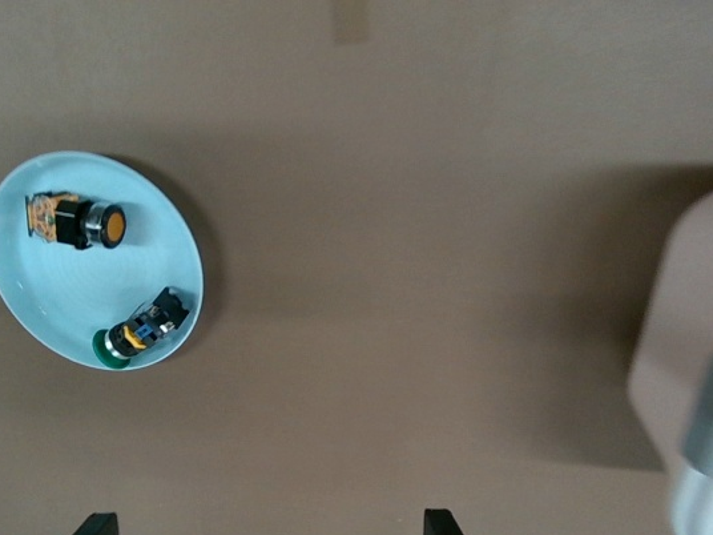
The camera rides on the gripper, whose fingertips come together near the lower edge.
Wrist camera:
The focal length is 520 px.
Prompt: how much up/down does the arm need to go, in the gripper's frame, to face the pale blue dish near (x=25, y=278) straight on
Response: Up by 7.8 cm.

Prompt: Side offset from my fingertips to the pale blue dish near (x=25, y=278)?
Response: Left by 23.4 cm.

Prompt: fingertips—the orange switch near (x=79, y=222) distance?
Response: 30.9 cm.

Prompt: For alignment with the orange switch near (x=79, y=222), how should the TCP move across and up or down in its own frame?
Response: Left by 16.3 cm and up by 11.9 cm.

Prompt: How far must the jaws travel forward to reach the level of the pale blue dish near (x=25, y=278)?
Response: 28.7 cm.

